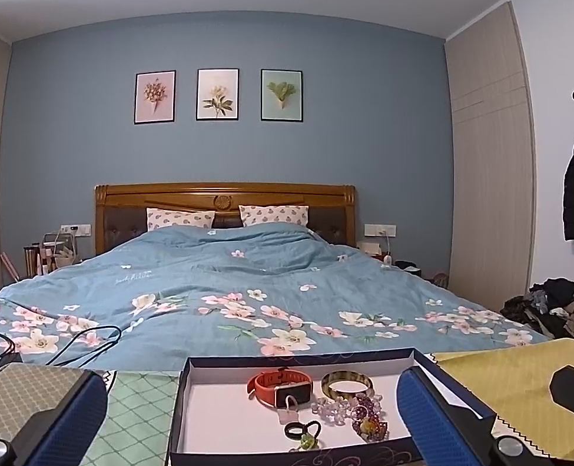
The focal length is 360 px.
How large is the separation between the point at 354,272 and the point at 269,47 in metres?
1.818

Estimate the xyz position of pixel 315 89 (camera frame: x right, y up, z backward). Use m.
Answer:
(0.222, 1.051, -2.514)

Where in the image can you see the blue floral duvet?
(236, 303)

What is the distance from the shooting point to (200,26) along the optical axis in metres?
2.374

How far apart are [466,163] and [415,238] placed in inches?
28.24

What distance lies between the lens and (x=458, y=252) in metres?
2.633

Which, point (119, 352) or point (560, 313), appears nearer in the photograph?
point (119, 352)

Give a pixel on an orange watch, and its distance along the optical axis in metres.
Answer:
(281,388), 0.350 metres

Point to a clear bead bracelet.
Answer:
(333,410)

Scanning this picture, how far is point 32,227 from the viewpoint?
7.482ft

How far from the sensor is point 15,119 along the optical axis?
86.72 inches

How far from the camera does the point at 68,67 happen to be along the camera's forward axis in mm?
2248

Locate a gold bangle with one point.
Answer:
(346, 383)

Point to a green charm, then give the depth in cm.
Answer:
(302, 432), 30.1 cm

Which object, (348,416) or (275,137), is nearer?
(348,416)

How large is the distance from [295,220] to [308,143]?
0.615 meters

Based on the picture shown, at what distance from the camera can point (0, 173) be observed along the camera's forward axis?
86.98 inches

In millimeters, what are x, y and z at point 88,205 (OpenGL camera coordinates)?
(-1420, 231, -2341)

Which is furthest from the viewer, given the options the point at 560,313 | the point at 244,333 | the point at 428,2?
the point at 428,2

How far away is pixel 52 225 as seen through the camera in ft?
7.564

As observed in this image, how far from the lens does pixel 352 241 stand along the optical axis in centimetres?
251.0

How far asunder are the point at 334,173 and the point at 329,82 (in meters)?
0.694
